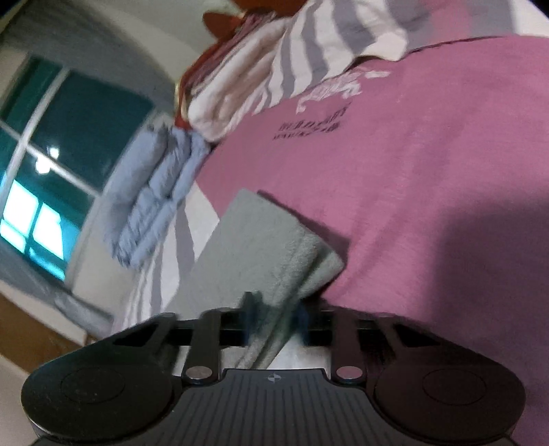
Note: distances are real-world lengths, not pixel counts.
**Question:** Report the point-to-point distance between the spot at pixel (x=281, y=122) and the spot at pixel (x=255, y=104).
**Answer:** Approximately 309 mm

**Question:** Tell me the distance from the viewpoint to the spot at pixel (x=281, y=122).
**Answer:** Approximately 373 mm

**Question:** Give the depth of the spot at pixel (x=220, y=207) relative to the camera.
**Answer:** Approximately 387 mm

